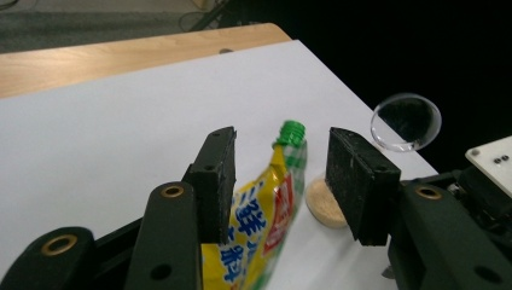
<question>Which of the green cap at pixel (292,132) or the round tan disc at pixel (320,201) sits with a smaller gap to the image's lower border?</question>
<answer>The round tan disc</answer>
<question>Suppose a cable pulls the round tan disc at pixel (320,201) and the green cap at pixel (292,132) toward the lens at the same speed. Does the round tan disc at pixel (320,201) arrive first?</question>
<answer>No</answer>
